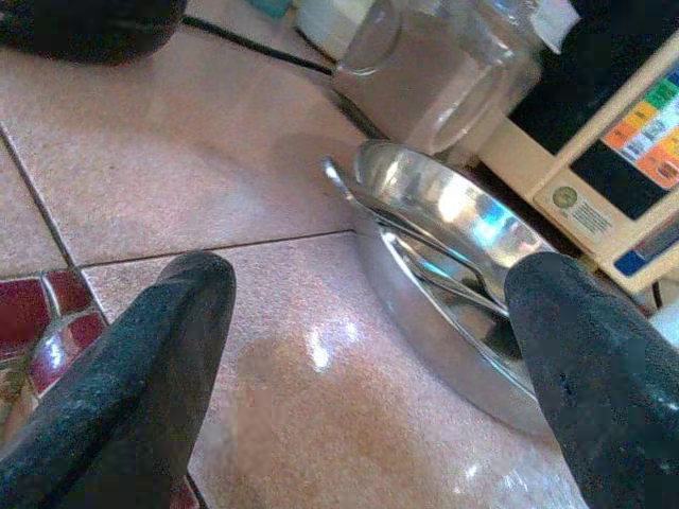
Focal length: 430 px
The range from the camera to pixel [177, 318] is 7.0 centimeters.
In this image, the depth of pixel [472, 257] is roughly 24.7 centimeters.
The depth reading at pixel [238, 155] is 20.1 centimeters.
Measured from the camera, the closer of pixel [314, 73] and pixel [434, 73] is pixel [434, 73].
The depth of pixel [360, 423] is 13.1 centimeters.
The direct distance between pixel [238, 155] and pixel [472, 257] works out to 14.2 centimeters.
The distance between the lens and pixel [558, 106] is 37.3 centimeters.
